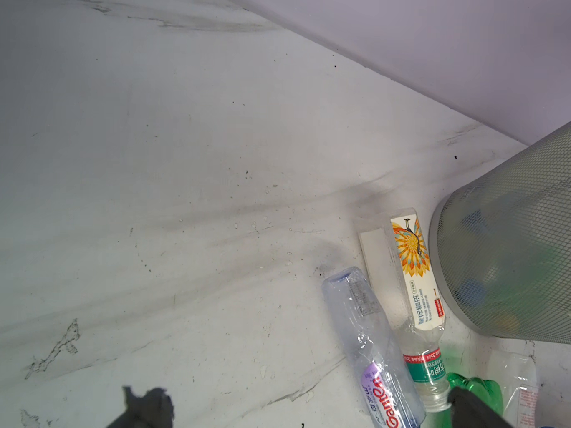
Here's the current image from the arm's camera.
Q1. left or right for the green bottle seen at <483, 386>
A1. Looks like right.

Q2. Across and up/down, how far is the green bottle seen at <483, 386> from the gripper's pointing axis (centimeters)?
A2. The gripper should go 19.2 centimeters to the right and 19.0 centimeters down.

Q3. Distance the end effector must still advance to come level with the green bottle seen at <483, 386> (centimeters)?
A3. Around 15.5 centimeters to go.

